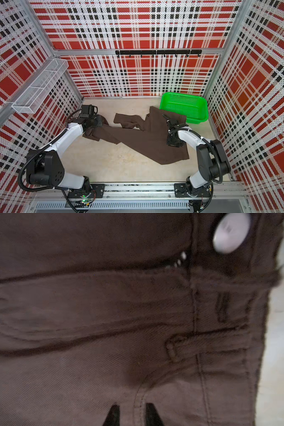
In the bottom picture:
Question: Relative to my fingertips, how far to the side is the pale waist button at (231, 232)? Measure in millimetres. Return JSON. Positive means right.
Answer: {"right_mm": 59}

Question: Report the distance the pale waist button at (231, 232) lies ahead of the fingertips along the gripper's heading. Measure in millimetres. Return JSON.
Answer: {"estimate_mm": 37}

Question: Q: Based on the wrist camera image, which vertical direction must the end effector shift to point directly at the pale waist button at (231, 232)? Return JSON.
Answer: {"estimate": "up"}

